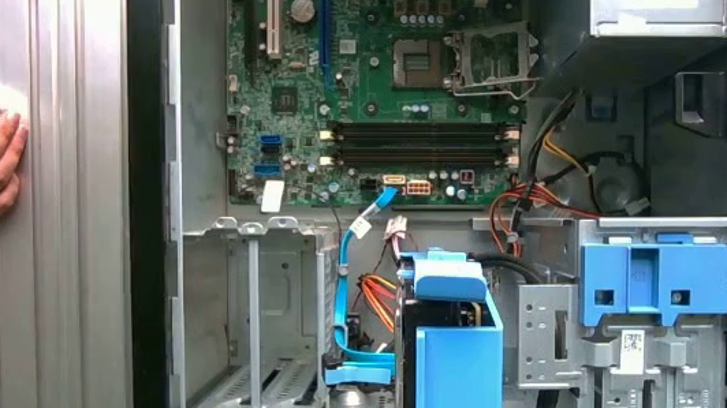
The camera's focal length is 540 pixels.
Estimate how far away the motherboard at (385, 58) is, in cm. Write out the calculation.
Physical span: about 24.7 cm
Endpoints: (229, 53), (533, 64)
Span in the image = sqrt((533 - 229)^2 + (64 - 53)^2) = 304 px
Depth = focal length * physical span / span in the image = 540 * 24.7 / 304 = 43.9 cm
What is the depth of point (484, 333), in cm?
12.8
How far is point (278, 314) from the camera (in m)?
0.466
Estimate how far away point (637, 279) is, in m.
0.304
